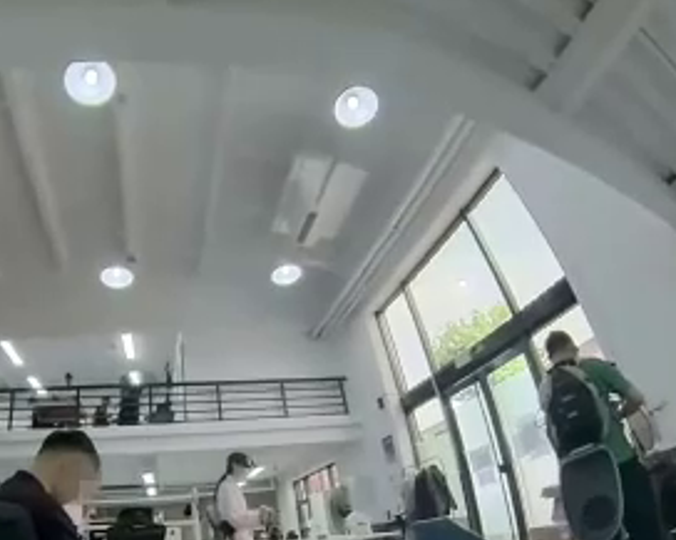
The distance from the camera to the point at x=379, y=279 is 7.29 m.
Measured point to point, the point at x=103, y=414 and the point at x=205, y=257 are 3.53 m apart.
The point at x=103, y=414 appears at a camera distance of 5.38 m.
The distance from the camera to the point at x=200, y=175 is 5.79 m.
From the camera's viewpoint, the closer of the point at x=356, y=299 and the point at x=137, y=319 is the point at x=137, y=319.
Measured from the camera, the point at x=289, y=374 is 7.40 m away.
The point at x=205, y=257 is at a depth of 6.89 m.
